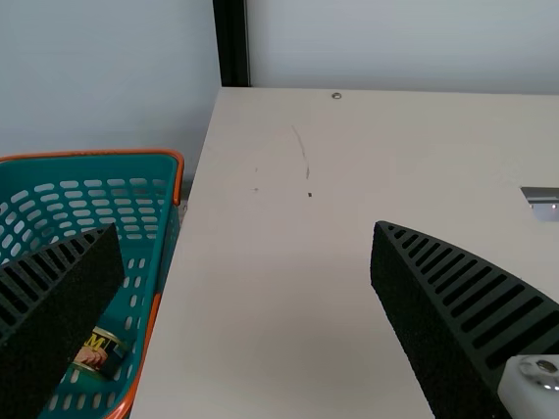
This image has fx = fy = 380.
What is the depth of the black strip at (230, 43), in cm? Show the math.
Actual size ≈ 4.0 cm
Edges: (217, 44), (247, 42)
Size in pixels = √((247 − 217)² + (44 − 42)²) = 30 px
Distance = focal length × actual size / size in pixels = 380 × 4.0 / 30 = 50.7 cm
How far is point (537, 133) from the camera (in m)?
0.480
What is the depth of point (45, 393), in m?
0.091
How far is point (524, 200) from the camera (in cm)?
40.3
